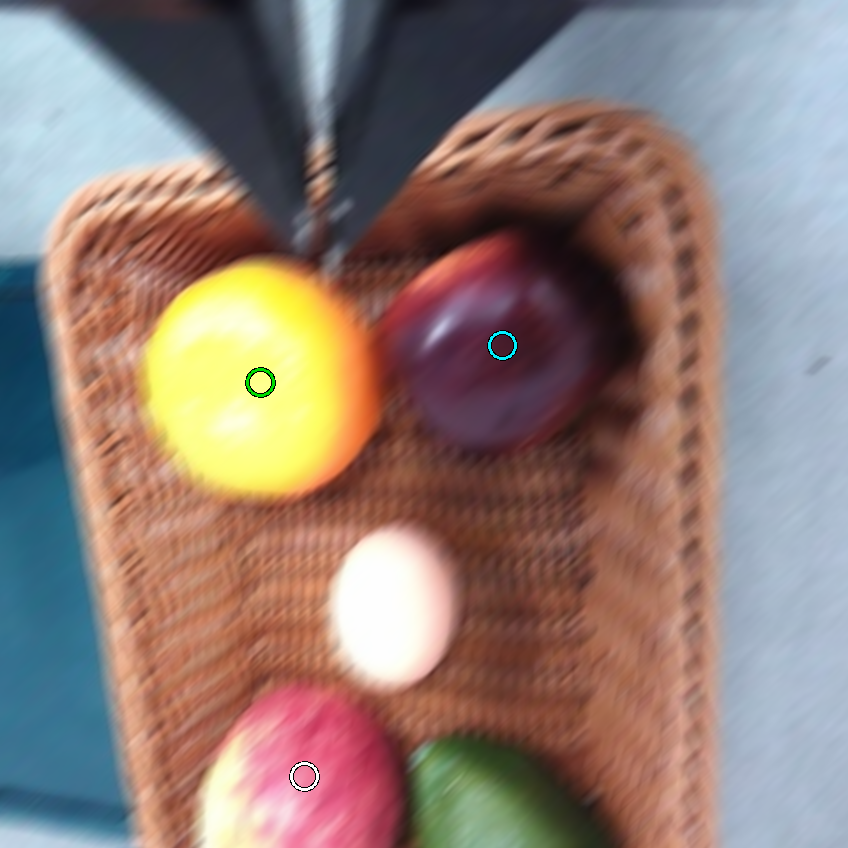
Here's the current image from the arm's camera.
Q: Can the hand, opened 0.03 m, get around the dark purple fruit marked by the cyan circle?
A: no
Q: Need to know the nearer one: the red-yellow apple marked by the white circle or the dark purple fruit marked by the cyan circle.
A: dark purple fruit
